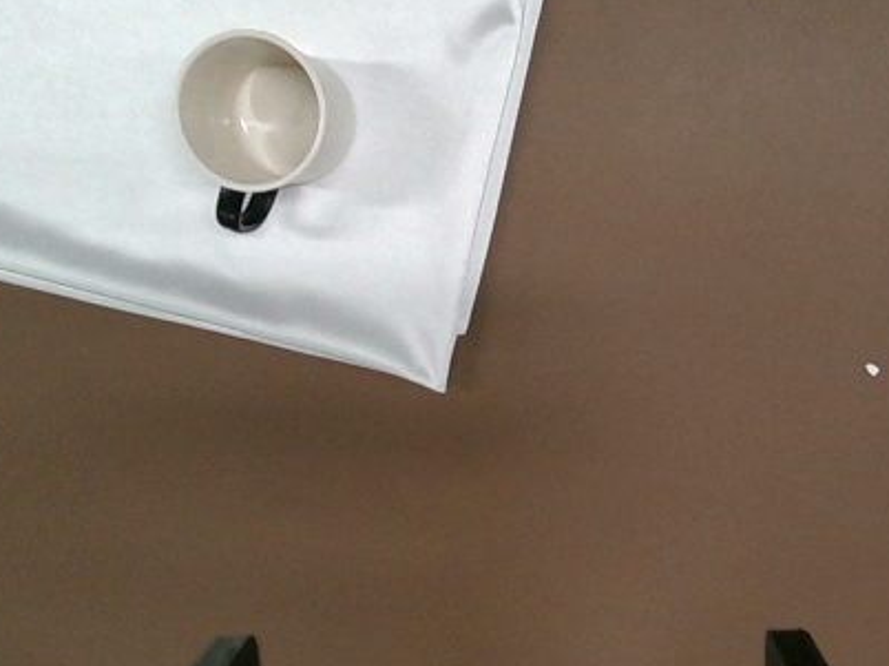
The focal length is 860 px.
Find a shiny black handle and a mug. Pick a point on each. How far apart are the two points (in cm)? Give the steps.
Shiny black handle: pixel (242, 213), depth ≈ 56.2 cm
Mug: pixel (266, 109), depth ≈ 59.4 cm
Difference across the image ≈ 7.7 cm
Depth difference = 59.4 − 56.2 = 3.2 cm
Straight-line distance = √(difference across the image² + depth difference²) = √(7.7² + 3.2²) = 8.3 cm
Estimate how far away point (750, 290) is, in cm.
61.1
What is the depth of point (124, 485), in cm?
64.7
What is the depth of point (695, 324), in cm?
61.6
